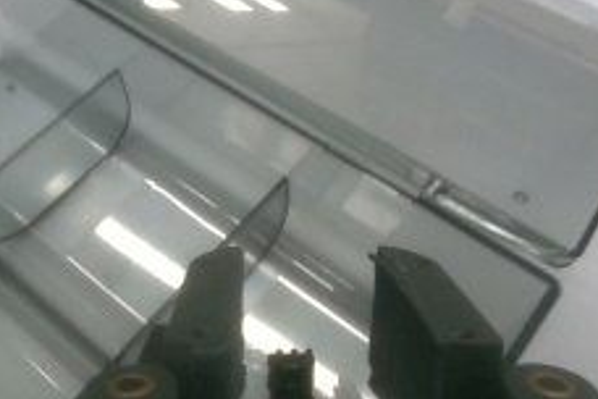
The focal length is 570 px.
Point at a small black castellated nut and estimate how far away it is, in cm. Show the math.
Pixel: (292, 381)
Opposite edges: (268, 383), (313, 383)
Size in the image = 313 − 268 = 45 px
Physical size ≈ 1.1 cm
Distance = focal length × physical size ÷ size in the image = 570 × 1.1 ÷ 45 = 13.9 cm
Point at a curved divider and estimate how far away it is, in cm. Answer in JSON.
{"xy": [268, 221], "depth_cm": 14.3}
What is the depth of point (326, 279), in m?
0.152
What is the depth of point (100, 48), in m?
0.155
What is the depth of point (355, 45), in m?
0.191
